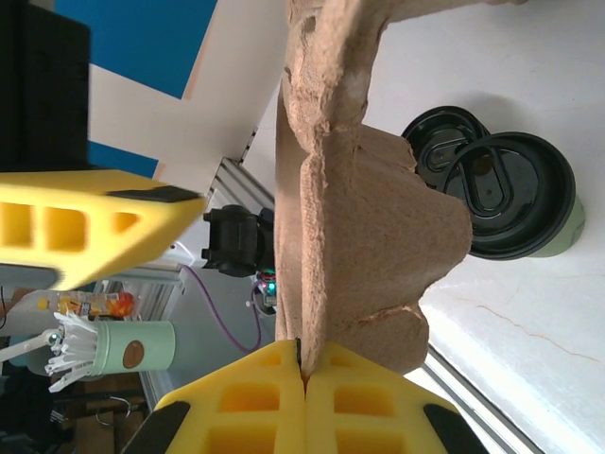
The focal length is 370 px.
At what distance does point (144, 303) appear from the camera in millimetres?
974

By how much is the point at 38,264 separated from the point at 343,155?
8.4cm

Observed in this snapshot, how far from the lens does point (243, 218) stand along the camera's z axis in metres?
0.485

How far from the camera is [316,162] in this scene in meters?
0.068

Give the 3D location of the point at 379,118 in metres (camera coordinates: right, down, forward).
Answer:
(0.103, -0.142, 0.486)

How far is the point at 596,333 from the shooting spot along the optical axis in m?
0.286

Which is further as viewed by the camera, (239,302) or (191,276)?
(191,276)

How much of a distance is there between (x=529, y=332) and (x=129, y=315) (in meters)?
0.970

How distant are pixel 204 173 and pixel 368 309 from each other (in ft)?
2.410

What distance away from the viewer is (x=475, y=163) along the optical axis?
10.18 inches

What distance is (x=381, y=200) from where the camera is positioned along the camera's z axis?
0.088 metres

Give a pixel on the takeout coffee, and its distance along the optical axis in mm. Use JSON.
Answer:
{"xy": [515, 194], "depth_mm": 234}

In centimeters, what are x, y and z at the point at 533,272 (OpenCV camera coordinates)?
(20.6, 4.0, 32.5)

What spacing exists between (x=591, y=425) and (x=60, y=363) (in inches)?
29.45

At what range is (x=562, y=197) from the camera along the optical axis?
0.225m

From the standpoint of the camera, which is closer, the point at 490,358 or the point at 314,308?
the point at 314,308

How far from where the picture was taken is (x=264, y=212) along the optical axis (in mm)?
631

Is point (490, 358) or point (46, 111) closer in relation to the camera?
point (46, 111)
